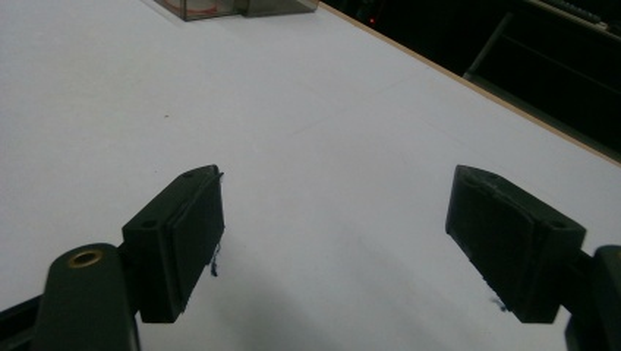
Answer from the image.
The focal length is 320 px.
Q1. How far off is the point at (43, 120) from whoever took this picture? Roughly is fine.
A1. approx. 16 cm

Q2. What depth would a depth sensor at the camera report for the point at (305, 139)? Roughly is fine.
A2. approx. 21 cm

Q3. How far into the scene is the point at (62, 303), counting from the camera? Roughly is fine.
A3. approx. 5 cm

Q4. Of the point at (153, 204) and the point at (317, 31), which has the smaller depth?
A4. the point at (153, 204)

Q5. Quick one: how much further out is the point at (343, 160) than the point at (166, 215)? Roughly is fine.
A5. approx. 14 cm

